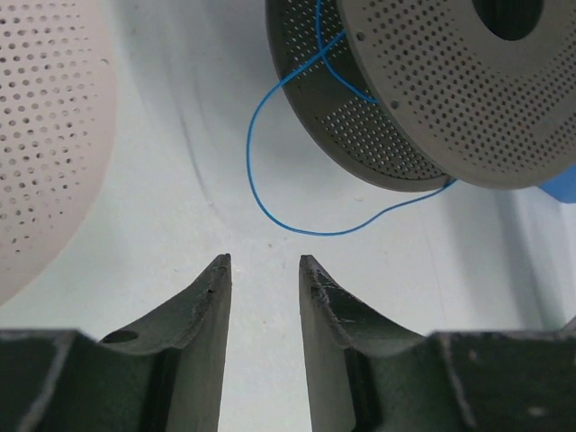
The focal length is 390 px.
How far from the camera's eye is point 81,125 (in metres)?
0.15

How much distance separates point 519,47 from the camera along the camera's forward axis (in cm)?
19.1

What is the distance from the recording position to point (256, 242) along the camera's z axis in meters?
0.27

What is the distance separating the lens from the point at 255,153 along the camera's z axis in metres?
0.27

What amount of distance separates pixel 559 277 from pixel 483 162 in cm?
40.9

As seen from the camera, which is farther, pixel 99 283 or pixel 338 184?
pixel 338 184

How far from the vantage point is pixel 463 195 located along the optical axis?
1.293 feet

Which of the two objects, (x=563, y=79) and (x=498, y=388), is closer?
(x=498, y=388)

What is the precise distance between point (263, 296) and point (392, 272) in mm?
127

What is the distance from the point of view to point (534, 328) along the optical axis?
45.5 cm

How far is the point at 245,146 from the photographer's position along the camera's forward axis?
26.5 centimetres

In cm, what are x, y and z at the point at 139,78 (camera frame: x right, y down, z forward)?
(-9.0, -8.3, 22.9)

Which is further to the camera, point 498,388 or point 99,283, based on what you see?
point 99,283

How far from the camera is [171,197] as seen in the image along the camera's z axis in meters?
0.24

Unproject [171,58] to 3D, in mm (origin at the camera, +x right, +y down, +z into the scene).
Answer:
(-74, -99, 240)

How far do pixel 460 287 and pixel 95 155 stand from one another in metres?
0.35

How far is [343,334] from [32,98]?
14.5 cm

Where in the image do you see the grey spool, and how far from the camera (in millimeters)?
(462, 98), 175 millimeters
